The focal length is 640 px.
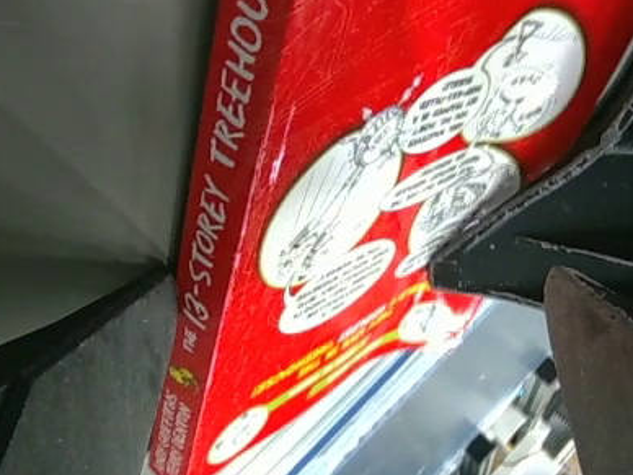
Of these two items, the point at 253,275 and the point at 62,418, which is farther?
the point at 253,275

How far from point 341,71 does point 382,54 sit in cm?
1.1

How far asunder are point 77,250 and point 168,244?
23mm

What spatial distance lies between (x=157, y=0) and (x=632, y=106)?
0.444 ft

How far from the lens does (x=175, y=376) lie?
166mm

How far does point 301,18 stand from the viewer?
10.1 cm

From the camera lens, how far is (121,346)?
12.0 centimetres

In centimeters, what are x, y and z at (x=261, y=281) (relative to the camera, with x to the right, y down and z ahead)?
(-1.2, 1.0, 14.8)

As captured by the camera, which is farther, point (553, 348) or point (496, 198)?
point (496, 198)

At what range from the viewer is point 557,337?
0.14 meters

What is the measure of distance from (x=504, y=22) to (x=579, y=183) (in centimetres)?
7.3

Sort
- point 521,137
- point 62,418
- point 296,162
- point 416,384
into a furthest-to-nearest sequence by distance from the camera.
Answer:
point 416,384 → point 521,137 → point 296,162 → point 62,418

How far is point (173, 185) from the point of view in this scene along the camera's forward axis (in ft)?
0.44

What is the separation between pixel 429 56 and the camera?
0.438 feet

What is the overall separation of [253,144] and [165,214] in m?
0.03

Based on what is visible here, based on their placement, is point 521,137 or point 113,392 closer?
point 113,392

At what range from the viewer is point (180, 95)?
4.71 inches

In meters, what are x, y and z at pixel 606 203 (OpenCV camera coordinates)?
(0.091, -0.011, 0.195)

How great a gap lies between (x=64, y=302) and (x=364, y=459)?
324 mm

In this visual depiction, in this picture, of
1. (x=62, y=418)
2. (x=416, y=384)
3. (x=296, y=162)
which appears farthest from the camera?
(x=416, y=384)

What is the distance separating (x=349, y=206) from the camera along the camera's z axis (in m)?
0.15

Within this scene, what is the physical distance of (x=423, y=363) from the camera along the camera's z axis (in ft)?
1.23

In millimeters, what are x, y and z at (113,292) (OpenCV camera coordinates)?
(-40, 11, 129)
